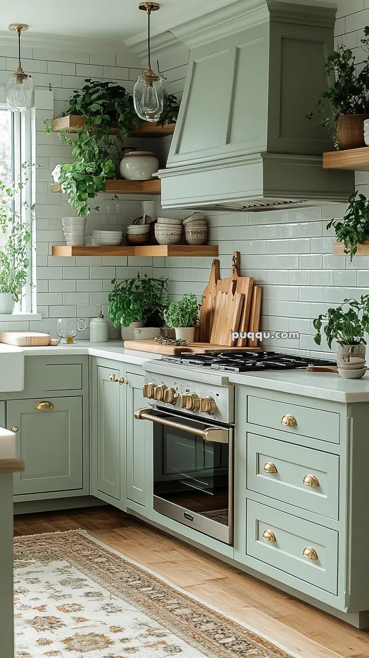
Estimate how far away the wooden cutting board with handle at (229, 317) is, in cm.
482.8
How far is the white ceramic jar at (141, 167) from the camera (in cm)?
547.7
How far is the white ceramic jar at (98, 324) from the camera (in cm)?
553.9
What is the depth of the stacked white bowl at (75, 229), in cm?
545.7
